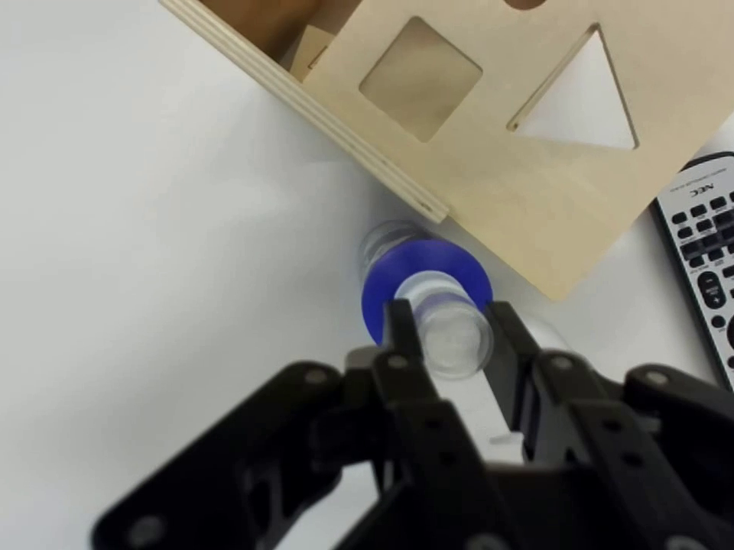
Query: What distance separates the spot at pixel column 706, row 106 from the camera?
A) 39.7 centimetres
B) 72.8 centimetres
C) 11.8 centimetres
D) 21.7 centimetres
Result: D)
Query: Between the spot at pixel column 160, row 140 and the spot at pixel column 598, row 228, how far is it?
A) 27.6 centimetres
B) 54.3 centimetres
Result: A)
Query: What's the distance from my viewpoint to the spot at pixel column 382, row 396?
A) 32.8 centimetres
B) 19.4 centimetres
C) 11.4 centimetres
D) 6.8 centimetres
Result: C)
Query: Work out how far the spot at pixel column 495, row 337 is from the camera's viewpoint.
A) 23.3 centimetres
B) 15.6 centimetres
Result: B)
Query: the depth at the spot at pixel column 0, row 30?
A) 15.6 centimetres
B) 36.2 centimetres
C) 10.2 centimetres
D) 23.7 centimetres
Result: B)
